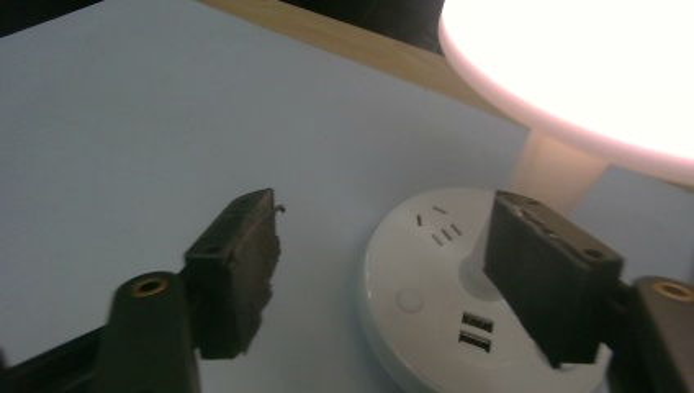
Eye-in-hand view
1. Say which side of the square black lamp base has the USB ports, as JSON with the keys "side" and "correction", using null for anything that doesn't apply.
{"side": null, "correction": "The lamp base is round and white, not square and black, and its USB ports are on the top surface."}
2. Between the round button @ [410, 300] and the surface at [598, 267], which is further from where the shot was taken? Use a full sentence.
Between the surface at [598, 267] and the round button @ [410, 300], the object deeper in the scene is the round button @ [410, 300].
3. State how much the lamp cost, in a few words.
Can't tell from the photo.
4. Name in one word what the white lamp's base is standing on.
Table
